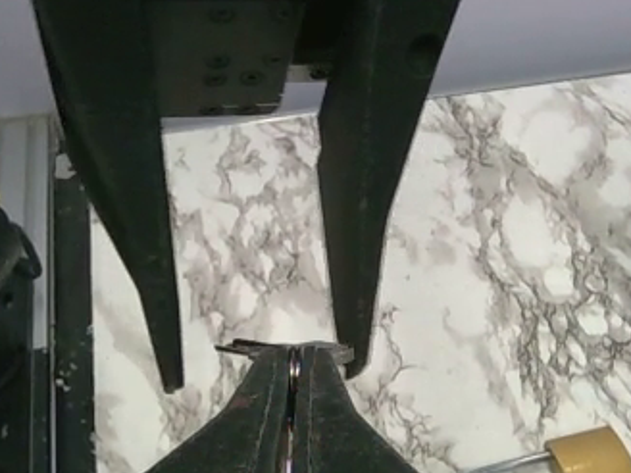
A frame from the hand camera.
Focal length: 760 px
**Question:** What's farther from the viewpoint: point (210, 402) or point (147, 47)?
**Answer:** Point (210, 402).

**Question:** Say which is nearer to the lens: point (16, 172) or point (472, 404).
**Answer:** Point (472, 404).

**Question:** Work out how far point (41, 135) is from point (210, 402). In inches, please.
**Answer:** About 13.6 in.

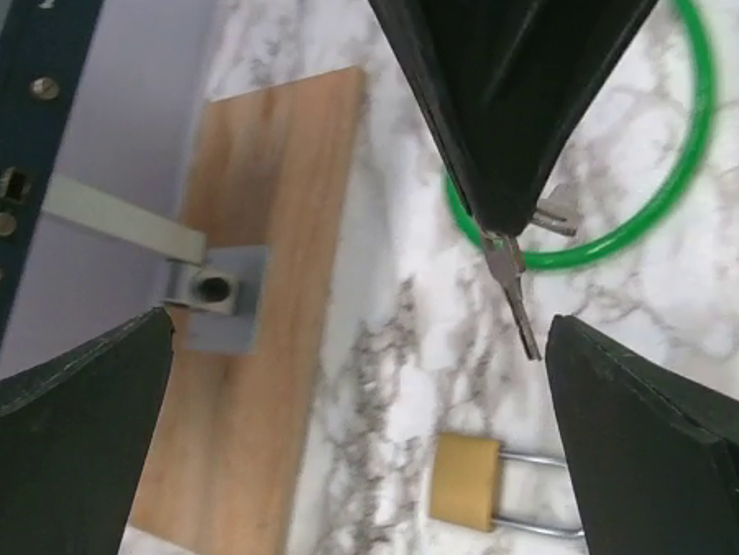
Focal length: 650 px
**Question:** What's farther from the viewpoint: point (514, 429) or point (575, 30)?
**Answer:** Point (514, 429).

**Question:** Say which is nearer to the lens: point (431, 493) or point (245, 63).
**Answer:** Point (431, 493).

**Question:** Work out how far point (245, 63) is from point (114, 188). In inches, please.
**Answer:** About 7.8 in.

